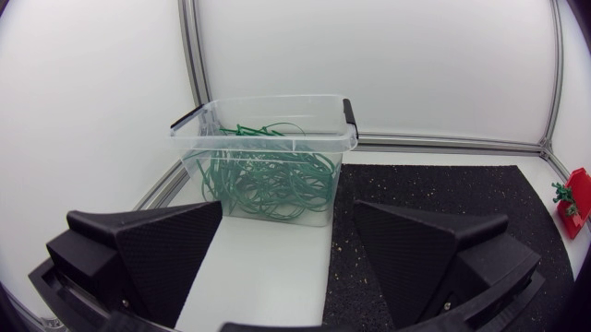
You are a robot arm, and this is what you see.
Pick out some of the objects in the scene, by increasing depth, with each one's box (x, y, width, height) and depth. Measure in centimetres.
- clear plastic bin: [170, 95, 188, 131], 26.0 cm
- green cable: [183, 123, 154, 97], 29.2 cm

